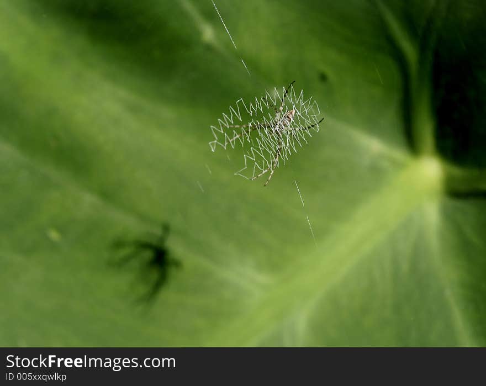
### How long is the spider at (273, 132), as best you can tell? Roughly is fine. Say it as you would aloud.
Two centimetres

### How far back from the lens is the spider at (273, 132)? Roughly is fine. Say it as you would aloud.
Sixteen centimetres

